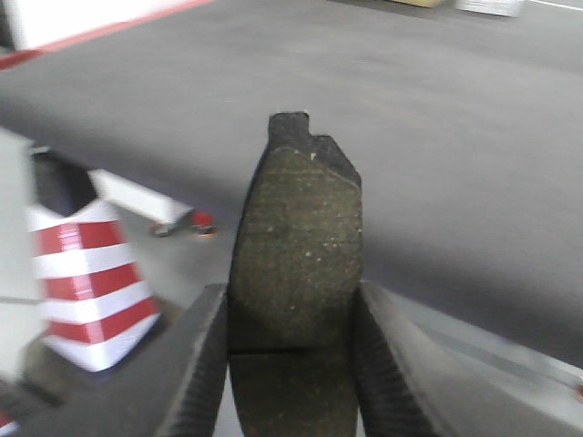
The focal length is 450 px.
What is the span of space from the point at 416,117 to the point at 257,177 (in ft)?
2.143

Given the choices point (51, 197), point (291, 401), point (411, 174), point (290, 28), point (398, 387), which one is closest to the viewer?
point (398, 387)

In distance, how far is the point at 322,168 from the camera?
11.8 cm

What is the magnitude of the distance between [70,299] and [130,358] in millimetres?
196

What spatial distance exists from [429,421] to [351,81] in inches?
32.02

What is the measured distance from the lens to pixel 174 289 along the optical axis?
149.5 cm

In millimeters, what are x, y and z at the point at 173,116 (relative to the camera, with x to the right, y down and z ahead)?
(-180, -134, 696)

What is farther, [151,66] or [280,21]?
[280,21]

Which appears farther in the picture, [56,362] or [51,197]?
[56,362]

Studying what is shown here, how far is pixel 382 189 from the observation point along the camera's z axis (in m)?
0.568

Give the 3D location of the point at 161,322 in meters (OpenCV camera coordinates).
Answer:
(-0.368, 0.341, 1.294)

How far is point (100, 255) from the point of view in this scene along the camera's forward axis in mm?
1010

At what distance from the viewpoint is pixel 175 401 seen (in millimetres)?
69

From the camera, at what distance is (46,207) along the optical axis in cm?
93.3

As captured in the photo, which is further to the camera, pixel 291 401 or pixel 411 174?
pixel 411 174

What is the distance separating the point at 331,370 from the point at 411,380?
4.6 centimetres

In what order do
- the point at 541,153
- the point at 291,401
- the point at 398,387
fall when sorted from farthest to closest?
the point at 541,153
the point at 291,401
the point at 398,387

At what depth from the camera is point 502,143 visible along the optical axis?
0.667 meters

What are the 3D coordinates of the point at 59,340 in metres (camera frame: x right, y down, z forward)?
(-0.584, 0.345, 1.149)

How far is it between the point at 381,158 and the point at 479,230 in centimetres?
17.1

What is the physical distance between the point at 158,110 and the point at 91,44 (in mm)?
334

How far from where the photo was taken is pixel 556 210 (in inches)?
21.29

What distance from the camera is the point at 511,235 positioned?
504mm
